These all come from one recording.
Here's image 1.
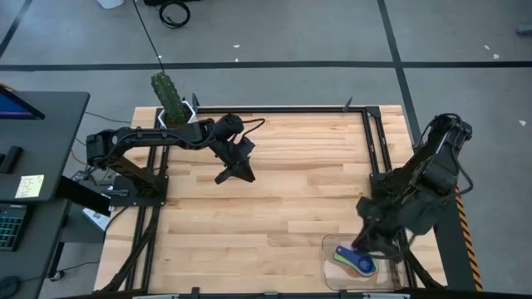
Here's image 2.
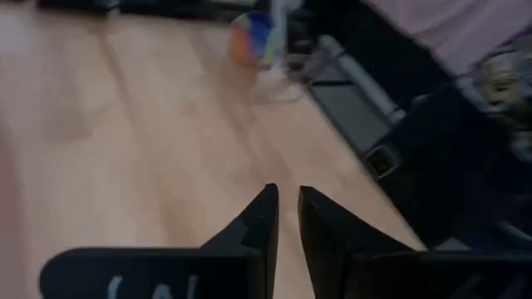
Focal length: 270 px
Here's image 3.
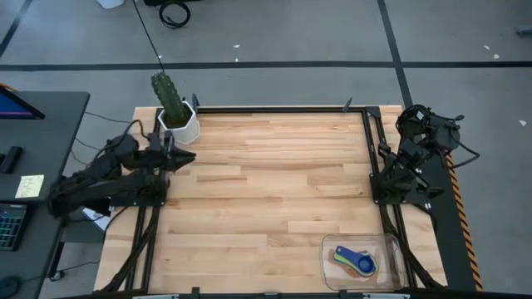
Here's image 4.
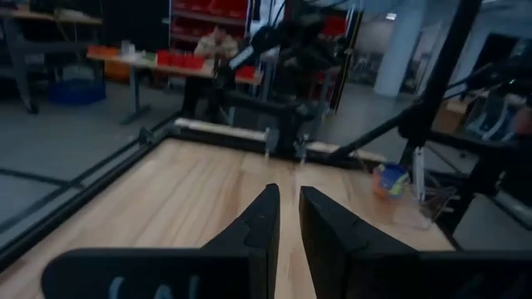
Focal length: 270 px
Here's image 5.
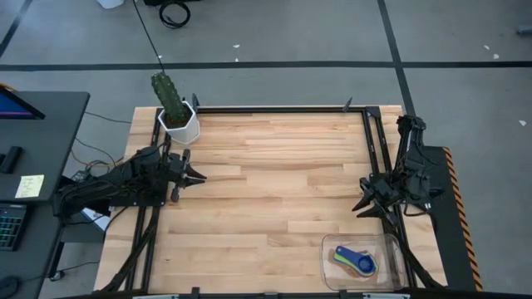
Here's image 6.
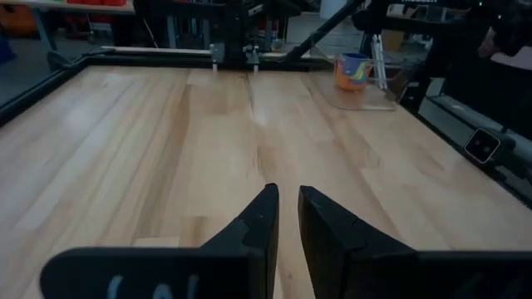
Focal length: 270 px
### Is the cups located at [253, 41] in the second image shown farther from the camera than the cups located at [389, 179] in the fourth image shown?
no

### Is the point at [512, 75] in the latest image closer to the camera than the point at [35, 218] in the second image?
no

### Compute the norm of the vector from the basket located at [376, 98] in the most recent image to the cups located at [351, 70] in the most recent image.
0.091 metres

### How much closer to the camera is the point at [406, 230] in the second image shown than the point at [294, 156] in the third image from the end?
0.393 metres

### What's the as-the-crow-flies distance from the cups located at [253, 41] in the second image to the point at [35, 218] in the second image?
0.378 metres

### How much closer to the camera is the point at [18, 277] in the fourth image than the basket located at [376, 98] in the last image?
0.267 metres

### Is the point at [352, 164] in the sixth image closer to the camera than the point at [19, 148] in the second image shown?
no

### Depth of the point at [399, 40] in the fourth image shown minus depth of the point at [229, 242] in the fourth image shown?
4.463 metres

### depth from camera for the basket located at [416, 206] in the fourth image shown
0.670 metres

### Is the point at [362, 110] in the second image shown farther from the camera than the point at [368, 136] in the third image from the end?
yes

